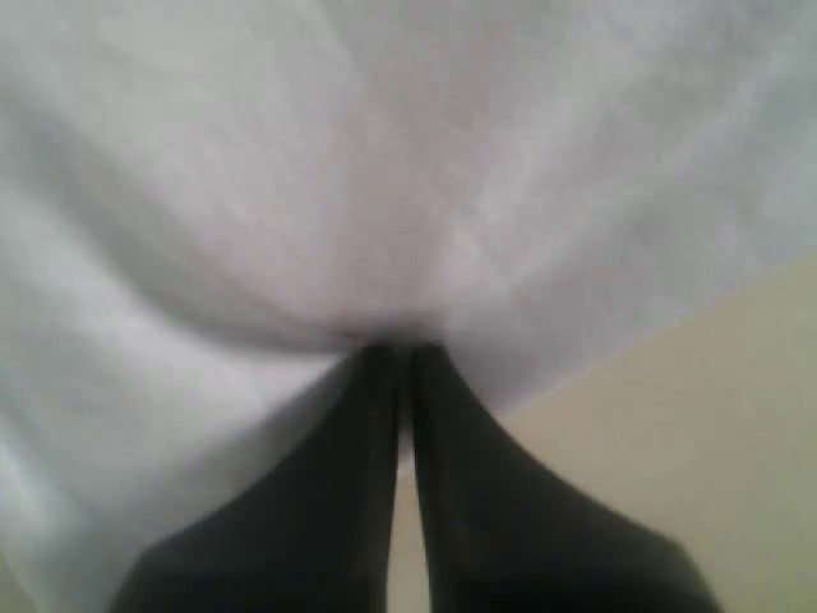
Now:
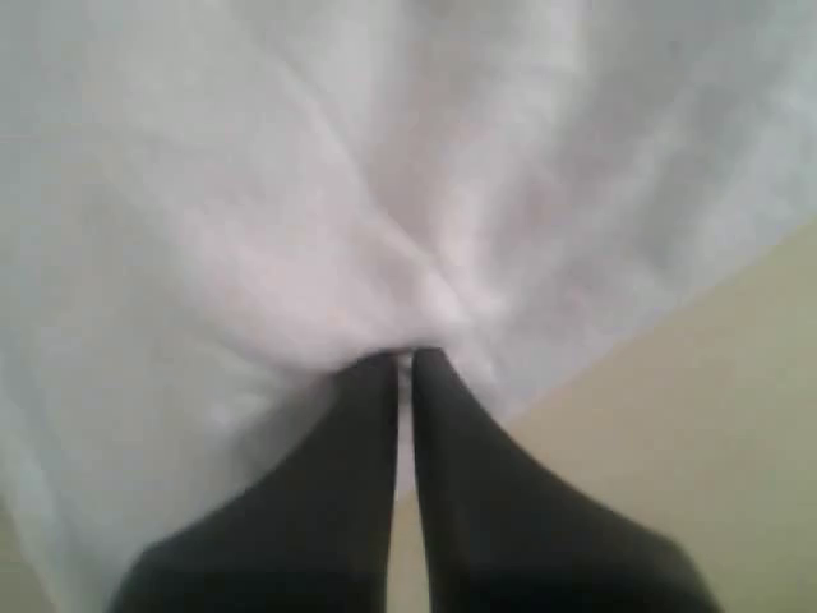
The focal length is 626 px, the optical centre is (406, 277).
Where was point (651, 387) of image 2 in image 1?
[722, 360]
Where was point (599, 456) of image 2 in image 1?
[657, 437]
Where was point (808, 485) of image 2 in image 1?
out of view
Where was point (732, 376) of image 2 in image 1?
[814, 346]
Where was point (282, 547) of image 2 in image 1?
on the gripper
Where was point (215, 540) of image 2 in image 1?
on the gripper
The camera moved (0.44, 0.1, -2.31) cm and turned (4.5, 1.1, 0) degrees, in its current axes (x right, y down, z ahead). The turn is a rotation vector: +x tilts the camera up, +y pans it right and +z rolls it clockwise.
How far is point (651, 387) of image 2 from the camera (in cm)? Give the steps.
Match in image 1: (722, 360)
Lens distortion: small
With the camera's turn undone = (722, 360) rotated by (-4.5, -1.1, 0) degrees = (711, 410)
Parallax in x = 711 - 651 = 60 px
Pixels from centre = 711 - 406 = 305 px
Depth = (focal length * move right - pixels from centre * move ahead) / parallax = (626 * 0.44 - 305 * (-2.31)) / 60 = (275.44 - (-704.55)) / 60 = 979.99 / 60 = 16.3 cm
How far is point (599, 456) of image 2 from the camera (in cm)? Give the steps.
Match in image 1: (657, 437)
Lens distortion: small
With the camera's turn undone = (657, 437) rotated by (-4.5, -1.1, 0) degrees = (649, 489)
Parallax in x = 649 - 599 = 50 px
Pixels from centre = 649 - 406 = 243 px
Depth = (focal length * move right - pixels from centre * move ahead) / parallax = (626 * 0.44 - 243 * (-2.31)) / 50 = (275.44 - (-561.33)) / 50 = 836.77 / 50 = 16.7 cm
